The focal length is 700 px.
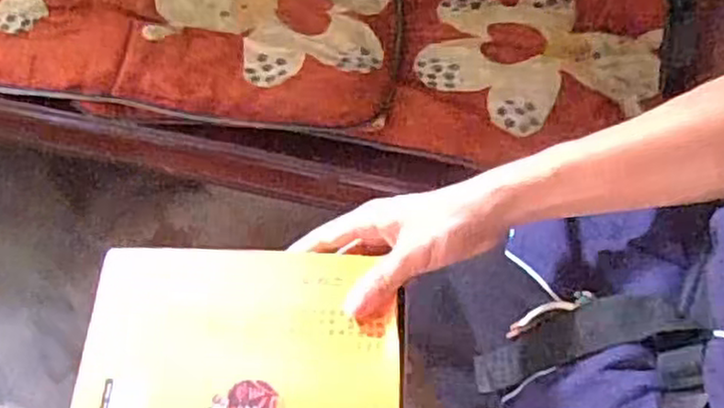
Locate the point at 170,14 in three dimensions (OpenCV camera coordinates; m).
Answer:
(-0.308, -0.305, 1.094)

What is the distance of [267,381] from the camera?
47.2 cm

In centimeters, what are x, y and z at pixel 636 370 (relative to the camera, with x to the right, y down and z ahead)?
(16.3, 9.9, 44.2)

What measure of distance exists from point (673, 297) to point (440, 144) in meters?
0.698

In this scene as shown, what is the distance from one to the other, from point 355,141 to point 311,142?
0.234 feet

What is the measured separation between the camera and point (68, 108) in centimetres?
111.6

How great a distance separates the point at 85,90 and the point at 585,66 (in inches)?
32.42

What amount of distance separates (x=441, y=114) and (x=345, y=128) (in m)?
0.156

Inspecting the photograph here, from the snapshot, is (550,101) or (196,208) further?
(196,208)

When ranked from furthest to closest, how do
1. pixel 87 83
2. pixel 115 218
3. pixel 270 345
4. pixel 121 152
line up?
pixel 115 218 → pixel 121 152 → pixel 87 83 → pixel 270 345

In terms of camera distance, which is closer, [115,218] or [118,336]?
[118,336]

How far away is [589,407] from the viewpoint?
0.462m

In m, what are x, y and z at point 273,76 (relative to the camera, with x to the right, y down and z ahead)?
(-0.142, -0.204, 1.104)

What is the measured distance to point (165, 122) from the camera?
111.8 cm

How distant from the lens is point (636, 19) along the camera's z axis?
1239 millimetres

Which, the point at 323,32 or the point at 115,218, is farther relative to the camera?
the point at 115,218

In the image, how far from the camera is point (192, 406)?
46.7 cm

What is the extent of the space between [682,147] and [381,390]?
242mm

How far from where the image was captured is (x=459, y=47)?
3.872ft

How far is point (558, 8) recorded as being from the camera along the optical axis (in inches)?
48.92

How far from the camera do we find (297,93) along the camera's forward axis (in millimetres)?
1099

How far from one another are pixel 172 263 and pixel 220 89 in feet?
2.078

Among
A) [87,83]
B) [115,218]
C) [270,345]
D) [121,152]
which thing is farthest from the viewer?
[115,218]
